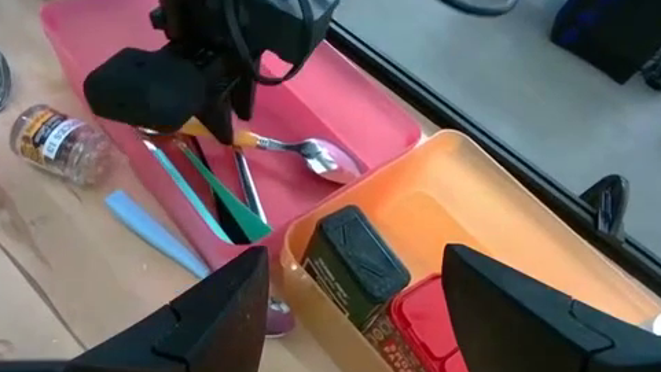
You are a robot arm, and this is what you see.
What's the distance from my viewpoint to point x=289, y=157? 388 mm
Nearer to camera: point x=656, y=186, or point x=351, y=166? point x=351, y=166
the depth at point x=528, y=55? 2397 mm
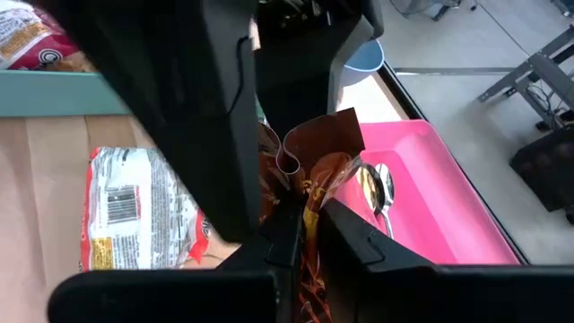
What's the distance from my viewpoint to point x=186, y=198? 254 mm
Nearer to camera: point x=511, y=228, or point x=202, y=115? point x=202, y=115
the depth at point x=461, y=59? 3052 mm
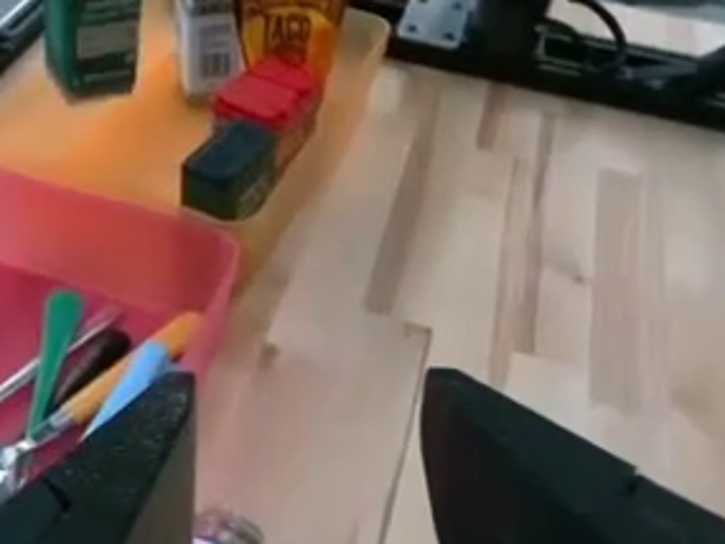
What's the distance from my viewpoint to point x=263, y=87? 488 mm
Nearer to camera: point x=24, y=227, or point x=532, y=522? point x=532, y=522
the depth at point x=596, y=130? 654 mm
